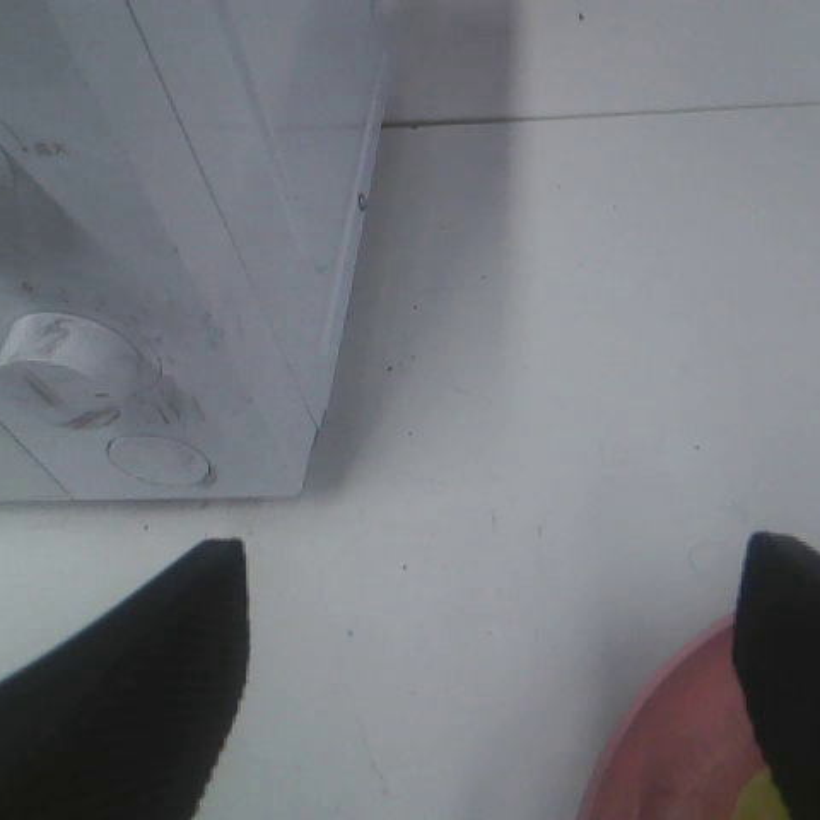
Is the round button at (156, 460) at a distance of less than 100 mm from the tips of the gripper fingers? Answer yes or no. no
By how much, and which way, is the white microwave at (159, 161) off to the side of the gripper in mm? Answer in a sentence. Centering the tool tip on the white microwave calls for a sideways translation of 81 mm to the left.
Please estimate how far the white microwave lies ahead of the gripper tips along its pointing axis. Use mm. Answer in a sentence. The remaining forward travel before the fingers are even with the white microwave is 122 mm.
Does the round pink plate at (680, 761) lie left or right of the jaws? Answer in a sentence. For alignment with the round pink plate, the direction of travel is right.
Report the distance the round pink plate lies ahead of the fingertips along the gripper's heading. Use mm. Answer in a sentence. Looking down the gripper's axis, the fingertips are behind the round pink plate by 109 mm.
